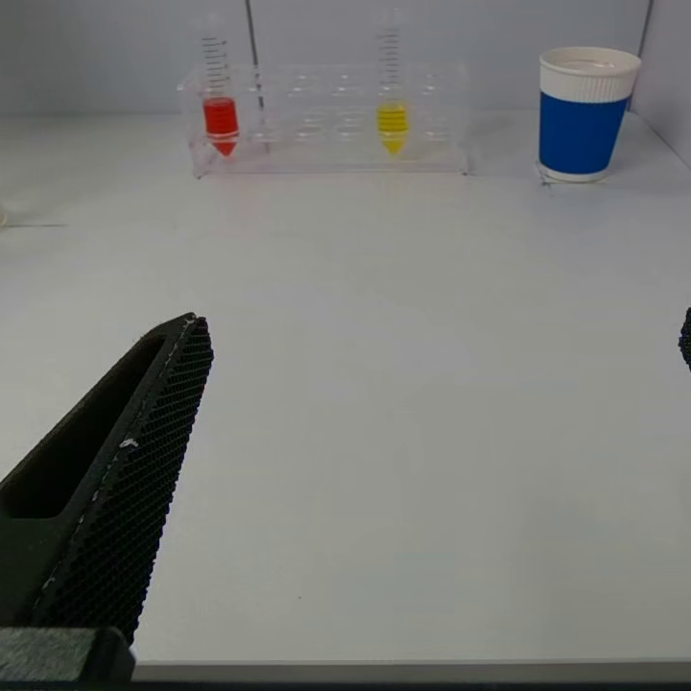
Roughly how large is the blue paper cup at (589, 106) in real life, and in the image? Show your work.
Actual size ≈ 11.1 cm
Edges: (588, 182), (590, 47)
Size in pixels = √((590 − 588)² + (182 − 47)²) = 135 px
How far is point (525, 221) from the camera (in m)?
0.463
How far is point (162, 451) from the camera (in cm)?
10.0
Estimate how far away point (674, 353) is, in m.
0.339
